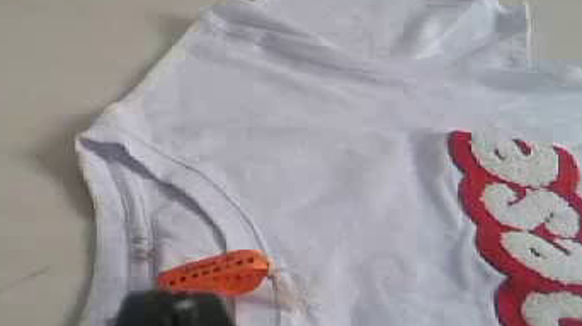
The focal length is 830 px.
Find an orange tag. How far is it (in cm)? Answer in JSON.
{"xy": [230, 274], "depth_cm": 34.8}
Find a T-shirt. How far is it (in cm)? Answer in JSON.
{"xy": [484, 223], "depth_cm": 41.6}
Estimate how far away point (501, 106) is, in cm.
51.3
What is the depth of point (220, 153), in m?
0.445
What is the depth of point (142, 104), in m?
0.477
